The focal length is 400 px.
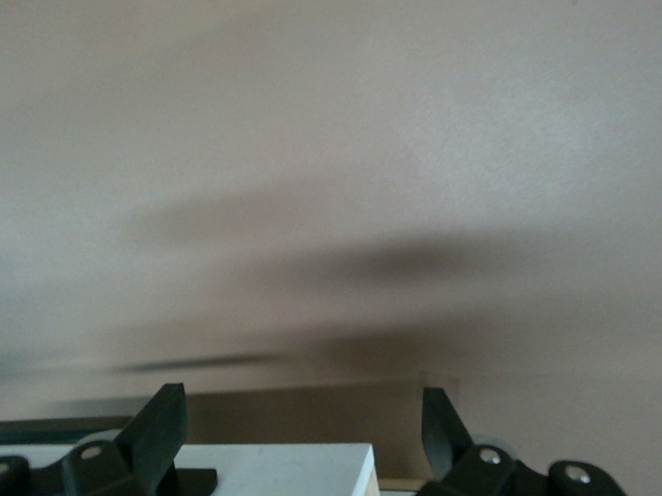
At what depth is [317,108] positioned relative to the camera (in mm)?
290

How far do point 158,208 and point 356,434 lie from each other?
0.797ft

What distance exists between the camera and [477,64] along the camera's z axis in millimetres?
255

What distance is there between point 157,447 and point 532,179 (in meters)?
0.25

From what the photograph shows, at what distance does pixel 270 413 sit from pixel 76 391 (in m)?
0.21

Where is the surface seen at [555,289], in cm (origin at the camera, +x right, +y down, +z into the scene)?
(14.4, 2.7, 25.7)

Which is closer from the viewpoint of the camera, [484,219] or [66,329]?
[484,219]

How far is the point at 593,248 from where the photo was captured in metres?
0.25

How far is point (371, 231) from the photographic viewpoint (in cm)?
28.8

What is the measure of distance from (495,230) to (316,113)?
0.15 m

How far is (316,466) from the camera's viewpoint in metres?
0.18

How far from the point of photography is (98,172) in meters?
0.35

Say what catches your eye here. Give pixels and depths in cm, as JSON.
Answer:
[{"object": "panel", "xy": [260, 467], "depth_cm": 18.9}]

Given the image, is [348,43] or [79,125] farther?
[79,125]

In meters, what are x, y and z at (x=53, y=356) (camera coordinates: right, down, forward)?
(-0.273, 0.107, 0.396)

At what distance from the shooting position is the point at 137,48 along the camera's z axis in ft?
1.08

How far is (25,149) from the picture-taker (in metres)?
0.38

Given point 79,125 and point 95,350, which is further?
point 95,350
